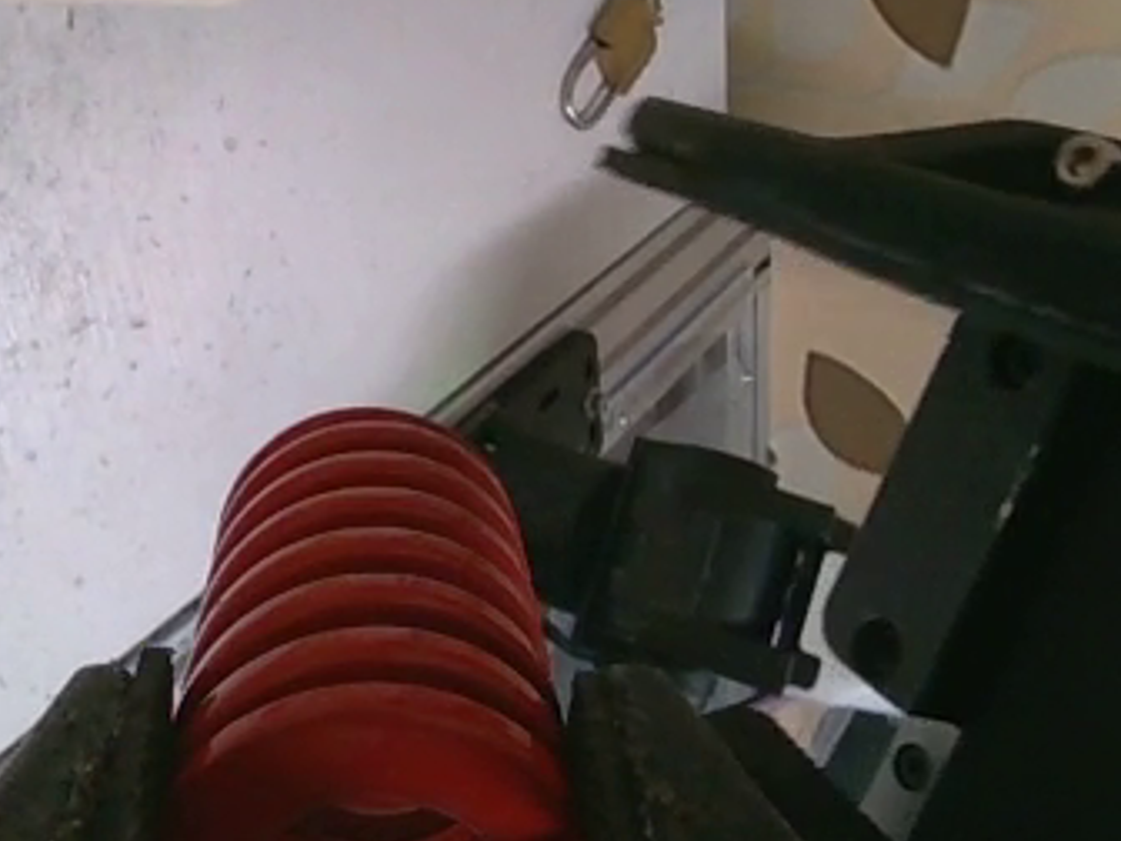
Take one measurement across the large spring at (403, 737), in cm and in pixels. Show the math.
Actual size: about 2.5 cm
Opposite edges: (178, 737), (562, 737)
Apparent size = 562 - 178 = 384 px
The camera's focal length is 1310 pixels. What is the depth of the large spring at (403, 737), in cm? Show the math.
Distance from the camera = focal length * actual size / apparent size = 1310 * 2.5 / 384 = 8.5 cm
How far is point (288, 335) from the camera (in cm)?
44.7
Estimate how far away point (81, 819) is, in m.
0.071
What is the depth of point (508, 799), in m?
0.080
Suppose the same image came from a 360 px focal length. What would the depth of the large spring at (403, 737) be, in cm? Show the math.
Distance from the camera = focal length * actual size / apparent size = 360 * 2.5 / 384 = 2.3 cm
